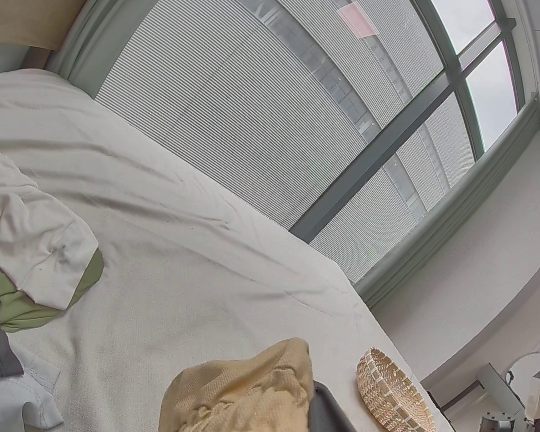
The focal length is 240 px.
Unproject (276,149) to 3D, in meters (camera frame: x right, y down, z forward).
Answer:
(0.030, -0.366, 1.295)

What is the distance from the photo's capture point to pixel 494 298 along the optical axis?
1236 mm

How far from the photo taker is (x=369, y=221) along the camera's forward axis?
157.1 centimetres

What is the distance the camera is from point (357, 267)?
5.699 ft

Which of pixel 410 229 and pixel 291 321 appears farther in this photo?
pixel 410 229

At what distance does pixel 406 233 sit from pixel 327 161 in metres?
0.931

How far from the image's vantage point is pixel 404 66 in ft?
4.054

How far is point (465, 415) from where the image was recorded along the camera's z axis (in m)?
1.221

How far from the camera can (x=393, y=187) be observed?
149.4 centimetres

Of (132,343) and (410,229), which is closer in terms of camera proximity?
(132,343)

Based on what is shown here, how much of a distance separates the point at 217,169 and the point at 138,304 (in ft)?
3.342

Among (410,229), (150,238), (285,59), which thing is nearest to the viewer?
(150,238)

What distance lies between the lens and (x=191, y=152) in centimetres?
116.3

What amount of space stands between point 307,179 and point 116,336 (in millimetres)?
1324

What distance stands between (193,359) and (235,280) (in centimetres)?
24.6

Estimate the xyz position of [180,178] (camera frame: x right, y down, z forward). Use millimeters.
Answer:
(-318, -141, 833)

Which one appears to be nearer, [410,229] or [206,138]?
[206,138]

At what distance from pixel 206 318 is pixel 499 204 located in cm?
243.7

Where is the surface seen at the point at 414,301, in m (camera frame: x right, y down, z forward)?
(1.243, 0.701, 1.697)

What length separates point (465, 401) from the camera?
1261 mm

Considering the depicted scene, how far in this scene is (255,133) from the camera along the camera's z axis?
4.012 feet

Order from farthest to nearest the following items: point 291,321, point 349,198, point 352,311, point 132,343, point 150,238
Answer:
point 349,198 > point 352,311 > point 291,321 > point 150,238 > point 132,343

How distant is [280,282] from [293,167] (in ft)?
2.778
